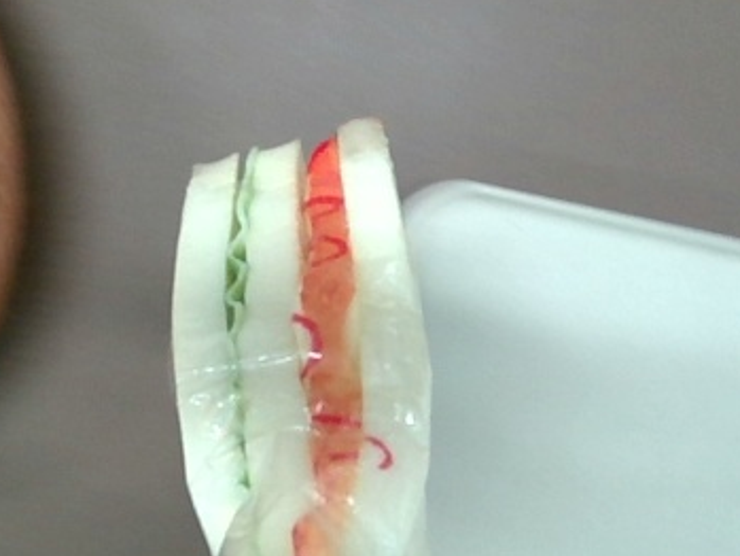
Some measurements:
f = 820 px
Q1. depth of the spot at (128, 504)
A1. 39.6cm

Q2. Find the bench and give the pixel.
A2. I don't see any bench in this image.

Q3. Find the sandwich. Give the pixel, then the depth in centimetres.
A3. (306, 417), 15.1cm

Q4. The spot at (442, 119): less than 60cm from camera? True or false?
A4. true

